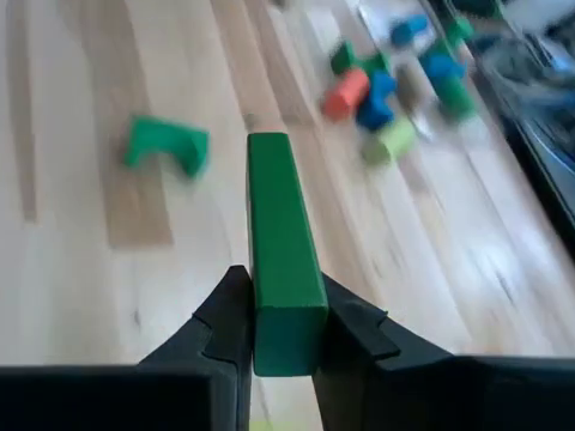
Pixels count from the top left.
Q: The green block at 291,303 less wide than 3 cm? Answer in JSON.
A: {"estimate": true}
